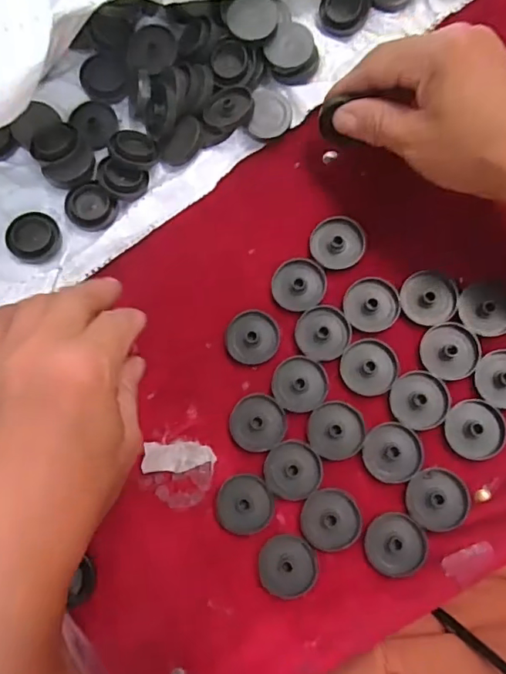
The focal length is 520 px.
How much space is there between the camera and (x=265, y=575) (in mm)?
294

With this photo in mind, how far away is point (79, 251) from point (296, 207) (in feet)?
0.464

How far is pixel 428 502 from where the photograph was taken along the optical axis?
0.290m

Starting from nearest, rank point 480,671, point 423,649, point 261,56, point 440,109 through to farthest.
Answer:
point 440,109 < point 480,671 < point 423,649 < point 261,56

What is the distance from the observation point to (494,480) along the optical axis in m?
0.292

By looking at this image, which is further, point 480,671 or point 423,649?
point 423,649

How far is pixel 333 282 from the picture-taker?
1.041 feet

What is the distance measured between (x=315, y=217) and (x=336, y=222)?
14 millimetres

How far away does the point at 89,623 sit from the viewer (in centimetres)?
29.3

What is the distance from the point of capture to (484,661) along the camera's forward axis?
0.282m

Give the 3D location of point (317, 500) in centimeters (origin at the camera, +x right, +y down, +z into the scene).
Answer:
(3.7, 9.3, 29.5)

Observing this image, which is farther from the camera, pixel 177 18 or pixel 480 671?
pixel 177 18

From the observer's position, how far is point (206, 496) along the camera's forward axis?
30.5 cm

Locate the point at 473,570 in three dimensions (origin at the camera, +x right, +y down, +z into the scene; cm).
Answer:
(12.0, 12.7, 28.2)

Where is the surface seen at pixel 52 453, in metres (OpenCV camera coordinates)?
(-0.080, 0.046, 0.206)

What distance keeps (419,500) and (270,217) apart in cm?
19.2

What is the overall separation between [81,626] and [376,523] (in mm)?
176

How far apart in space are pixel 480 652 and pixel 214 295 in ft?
0.837

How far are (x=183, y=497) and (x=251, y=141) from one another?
9.00 inches

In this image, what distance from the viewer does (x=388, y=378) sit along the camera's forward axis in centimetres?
30.3

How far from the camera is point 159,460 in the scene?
30.6 cm

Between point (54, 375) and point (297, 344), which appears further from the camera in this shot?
point (297, 344)

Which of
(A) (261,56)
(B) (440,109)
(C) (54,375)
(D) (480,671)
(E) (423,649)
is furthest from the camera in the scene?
(A) (261,56)
